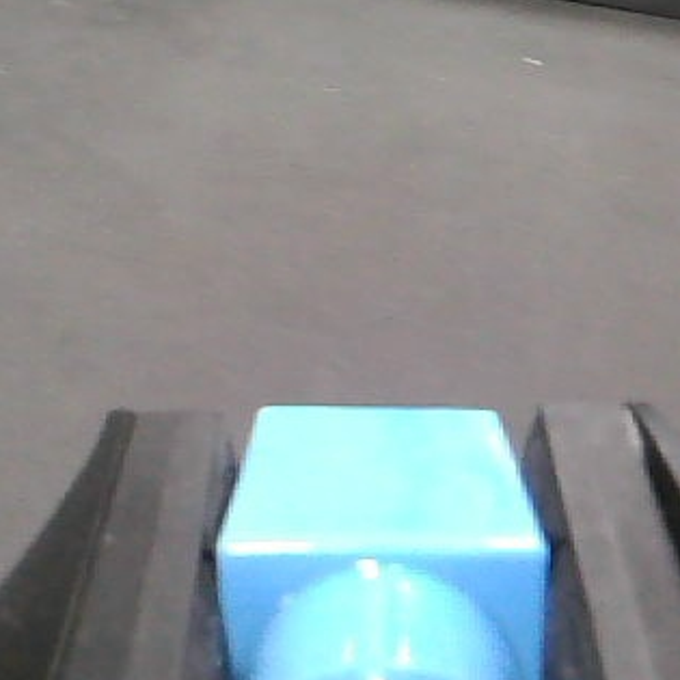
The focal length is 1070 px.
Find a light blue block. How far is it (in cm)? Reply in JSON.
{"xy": [383, 536], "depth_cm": 9.3}
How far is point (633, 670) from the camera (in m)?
0.078
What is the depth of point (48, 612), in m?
0.082
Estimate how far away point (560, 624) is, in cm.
9.0
